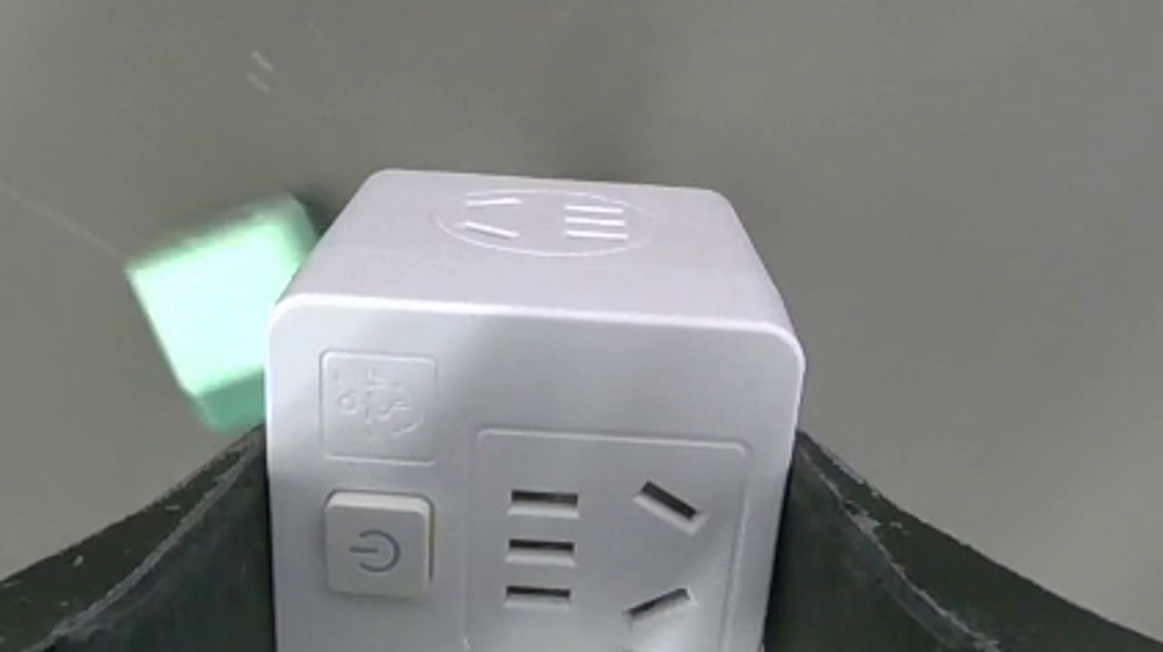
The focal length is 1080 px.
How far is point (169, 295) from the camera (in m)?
0.247
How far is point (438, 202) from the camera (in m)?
0.145
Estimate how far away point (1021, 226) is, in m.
0.284
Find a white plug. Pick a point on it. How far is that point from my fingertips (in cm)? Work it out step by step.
Where the fingertips would meet: at (528, 447), depth: about 14.9 cm
White plug: at (534, 381), depth: about 11.4 cm
Ahead = object depth - fingertip depth = 11.4 - 14.9 = -3.5 cm
Right of the fingertips: about 0.2 cm
Down from the fingertips: about -1.2 cm
Straight-line distance = sqrt(ahead^2 + right^2 + down^2) = sqrt((-3.5)^2 + 0.2^2 + (-1.2)^2) = 3.7 cm
